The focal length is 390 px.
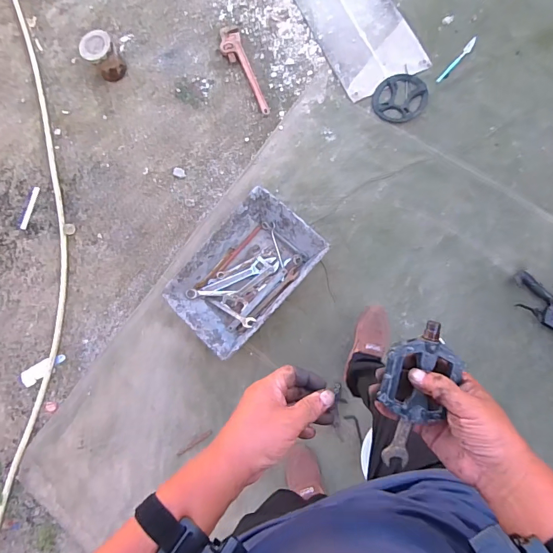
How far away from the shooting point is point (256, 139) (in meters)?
1.397

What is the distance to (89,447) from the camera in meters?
1.334

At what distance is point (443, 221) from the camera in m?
1.264

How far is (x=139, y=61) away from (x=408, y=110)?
1.012 m

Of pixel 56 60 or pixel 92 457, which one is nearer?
pixel 92 457

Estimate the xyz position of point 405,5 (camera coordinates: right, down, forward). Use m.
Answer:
(0.456, -0.955, 1.372)

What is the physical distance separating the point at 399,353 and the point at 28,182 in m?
1.582

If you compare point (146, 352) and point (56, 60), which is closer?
point (146, 352)

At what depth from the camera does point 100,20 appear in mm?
1506

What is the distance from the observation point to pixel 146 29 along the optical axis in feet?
4.902

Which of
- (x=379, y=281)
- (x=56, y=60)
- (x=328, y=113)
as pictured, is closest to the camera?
(x=379, y=281)

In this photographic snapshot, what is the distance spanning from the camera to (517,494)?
33.5 centimetres

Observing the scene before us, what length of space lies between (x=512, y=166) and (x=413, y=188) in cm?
31.7

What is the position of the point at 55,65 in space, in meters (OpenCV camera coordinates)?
(-0.857, -0.815, 1.505)

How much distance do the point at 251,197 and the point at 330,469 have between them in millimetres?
861

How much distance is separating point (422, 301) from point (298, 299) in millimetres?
391

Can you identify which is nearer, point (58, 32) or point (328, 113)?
point (328, 113)

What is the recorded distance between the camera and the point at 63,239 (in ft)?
4.687

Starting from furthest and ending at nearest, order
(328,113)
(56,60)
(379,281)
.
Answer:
(56,60)
(328,113)
(379,281)

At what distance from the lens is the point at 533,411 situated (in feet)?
3.769

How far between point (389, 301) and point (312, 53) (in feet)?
3.054

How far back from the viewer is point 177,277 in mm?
1262

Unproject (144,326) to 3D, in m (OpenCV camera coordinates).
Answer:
(-0.459, 0.175, 1.355)
